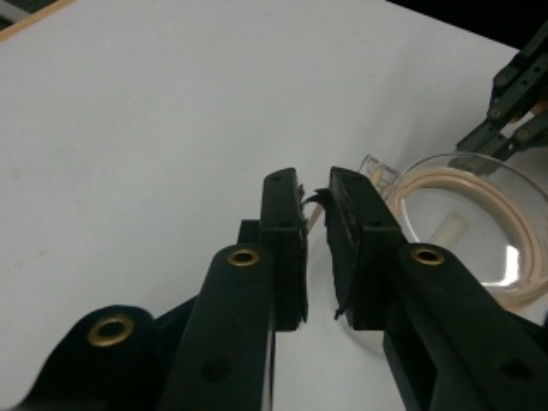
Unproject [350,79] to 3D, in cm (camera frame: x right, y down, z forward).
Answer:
(7.8, -12.8, 37.5)

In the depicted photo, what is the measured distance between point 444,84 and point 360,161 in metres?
0.16

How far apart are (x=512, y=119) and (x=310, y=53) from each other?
8.49 inches

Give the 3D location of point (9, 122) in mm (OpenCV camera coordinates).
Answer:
(-204, -64, 292)

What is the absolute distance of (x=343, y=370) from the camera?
0.22m

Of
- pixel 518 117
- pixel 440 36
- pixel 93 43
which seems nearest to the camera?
pixel 518 117

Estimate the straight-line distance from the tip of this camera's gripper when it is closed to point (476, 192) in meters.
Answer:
0.12

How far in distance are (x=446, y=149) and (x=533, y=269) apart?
0.19 meters

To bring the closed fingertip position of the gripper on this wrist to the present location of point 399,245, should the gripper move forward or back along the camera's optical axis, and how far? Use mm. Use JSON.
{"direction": "back", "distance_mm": 32}

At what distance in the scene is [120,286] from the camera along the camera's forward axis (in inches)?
9.14

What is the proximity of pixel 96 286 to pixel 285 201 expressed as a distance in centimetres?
18.3

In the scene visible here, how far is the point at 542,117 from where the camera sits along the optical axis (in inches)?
8.48

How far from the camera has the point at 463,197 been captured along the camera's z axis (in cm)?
19.1

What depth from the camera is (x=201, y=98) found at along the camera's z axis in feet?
1.09

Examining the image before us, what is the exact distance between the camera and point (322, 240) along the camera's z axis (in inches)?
10.51

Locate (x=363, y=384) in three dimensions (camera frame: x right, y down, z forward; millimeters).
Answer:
(53, 106, 217)

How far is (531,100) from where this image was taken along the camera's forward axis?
0.23 meters

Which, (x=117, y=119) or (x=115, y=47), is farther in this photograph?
(x=115, y=47)

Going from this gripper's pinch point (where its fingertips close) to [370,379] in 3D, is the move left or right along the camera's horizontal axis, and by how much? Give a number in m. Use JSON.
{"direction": "right", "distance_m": 0.044}

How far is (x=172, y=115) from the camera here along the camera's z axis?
1.039 feet

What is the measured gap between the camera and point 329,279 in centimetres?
25.2

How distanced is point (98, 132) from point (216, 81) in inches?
4.52

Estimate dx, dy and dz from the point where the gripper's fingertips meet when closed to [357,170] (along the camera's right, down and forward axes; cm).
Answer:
(5.6, -3.1, 19.6)

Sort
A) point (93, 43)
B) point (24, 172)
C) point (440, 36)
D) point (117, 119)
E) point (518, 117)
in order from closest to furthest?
point (518, 117) → point (24, 172) → point (117, 119) → point (93, 43) → point (440, 36)

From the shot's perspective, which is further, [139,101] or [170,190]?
[139,101]

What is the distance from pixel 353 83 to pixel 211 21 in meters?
0.17

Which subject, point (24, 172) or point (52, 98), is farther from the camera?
point (52, 98)
